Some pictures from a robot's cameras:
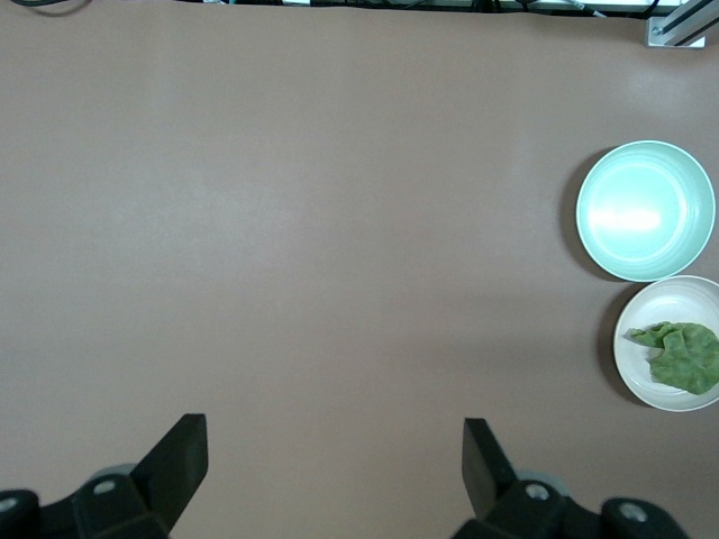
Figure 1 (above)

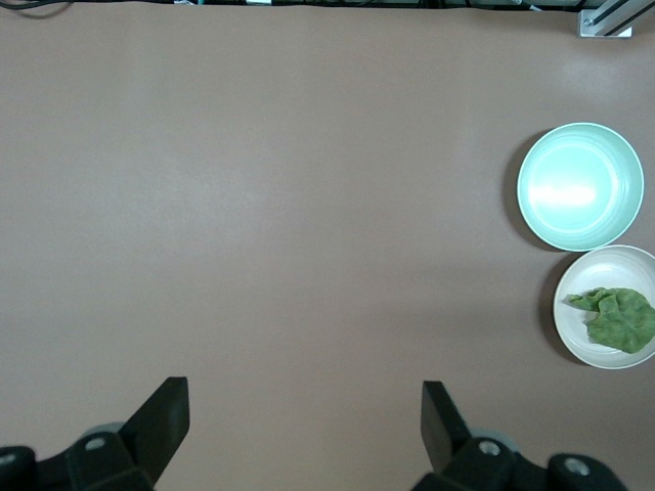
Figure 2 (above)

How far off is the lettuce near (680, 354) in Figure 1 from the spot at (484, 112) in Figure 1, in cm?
45.1 cm.
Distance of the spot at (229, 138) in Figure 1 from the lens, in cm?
61.9 cm.
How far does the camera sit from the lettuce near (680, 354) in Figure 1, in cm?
62.7 cm.
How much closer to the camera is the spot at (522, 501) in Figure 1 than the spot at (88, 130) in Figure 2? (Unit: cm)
51.5 cm.
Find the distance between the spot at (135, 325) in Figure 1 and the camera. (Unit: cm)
63.0 cm.
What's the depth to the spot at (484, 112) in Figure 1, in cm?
62.3 cm.
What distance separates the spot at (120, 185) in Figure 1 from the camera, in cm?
61.9 cm.
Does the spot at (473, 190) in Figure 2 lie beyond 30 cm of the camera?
Yes.
